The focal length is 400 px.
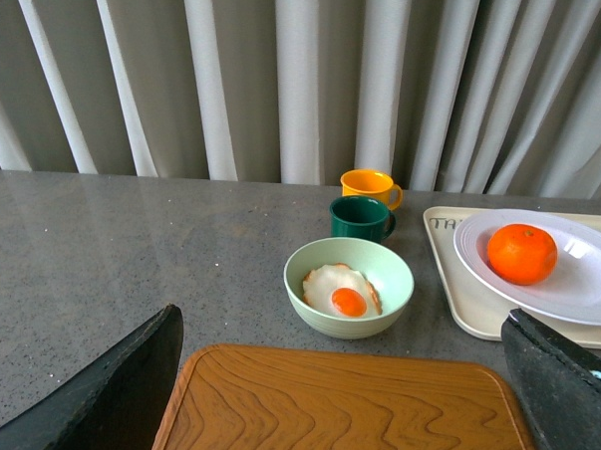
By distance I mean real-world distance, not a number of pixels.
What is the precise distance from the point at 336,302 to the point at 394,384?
0.099 m

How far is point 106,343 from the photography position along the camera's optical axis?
0.391m

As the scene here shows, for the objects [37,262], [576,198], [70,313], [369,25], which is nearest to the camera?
[70,313]

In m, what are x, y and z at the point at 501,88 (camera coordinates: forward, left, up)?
(0.580, -0.294, 0.200)

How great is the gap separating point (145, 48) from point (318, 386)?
0.546 metres

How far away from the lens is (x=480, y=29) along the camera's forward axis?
1.819ft

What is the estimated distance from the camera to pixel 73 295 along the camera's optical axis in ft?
1.488

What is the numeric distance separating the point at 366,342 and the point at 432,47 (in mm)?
440

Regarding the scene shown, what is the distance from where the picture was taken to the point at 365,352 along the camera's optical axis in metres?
0.378

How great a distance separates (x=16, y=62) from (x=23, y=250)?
0.346m

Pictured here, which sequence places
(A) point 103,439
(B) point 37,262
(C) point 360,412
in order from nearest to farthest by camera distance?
(A) point 103,439 → (C) point 360,412 → (B) point 37,262

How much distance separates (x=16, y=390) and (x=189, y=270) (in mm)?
207

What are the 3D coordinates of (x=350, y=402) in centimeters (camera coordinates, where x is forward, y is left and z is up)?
(32.4, -4.1, -14.7)

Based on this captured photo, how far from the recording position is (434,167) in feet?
2.206

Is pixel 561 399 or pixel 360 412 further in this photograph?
pixel 360 412

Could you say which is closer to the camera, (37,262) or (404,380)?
(404,380)

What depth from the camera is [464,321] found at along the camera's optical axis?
1.370ft

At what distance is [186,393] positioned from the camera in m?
0.329

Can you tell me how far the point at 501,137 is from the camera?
2.048 ft

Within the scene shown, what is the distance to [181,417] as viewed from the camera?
31.0cm

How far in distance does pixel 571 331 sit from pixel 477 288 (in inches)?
3.95

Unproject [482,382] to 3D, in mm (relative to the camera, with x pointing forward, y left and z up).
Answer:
(342, -160, -139)

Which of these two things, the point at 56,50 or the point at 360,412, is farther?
the point at 56,50
